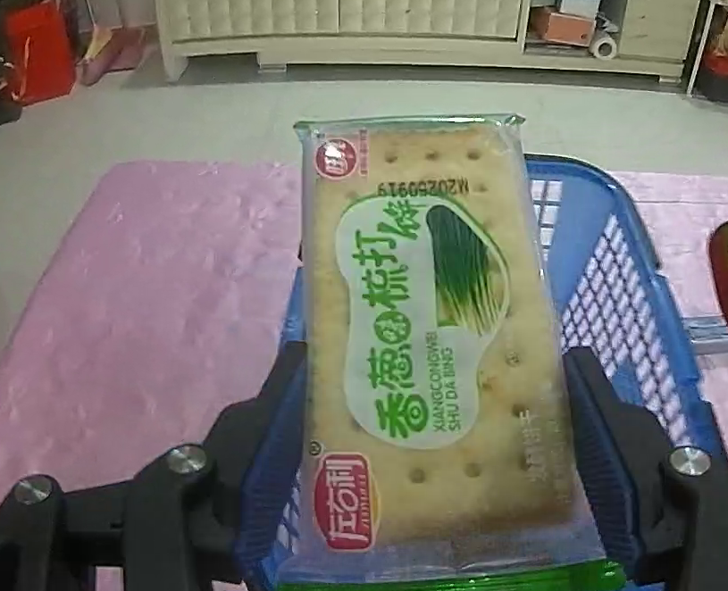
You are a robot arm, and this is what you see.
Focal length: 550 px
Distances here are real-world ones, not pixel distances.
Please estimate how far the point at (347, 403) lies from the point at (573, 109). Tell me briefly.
~1493 mm
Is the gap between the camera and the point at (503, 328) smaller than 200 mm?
yes
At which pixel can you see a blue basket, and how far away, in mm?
(622, 326), 263 mm
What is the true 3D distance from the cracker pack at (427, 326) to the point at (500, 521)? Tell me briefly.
It comes to 43 mm.
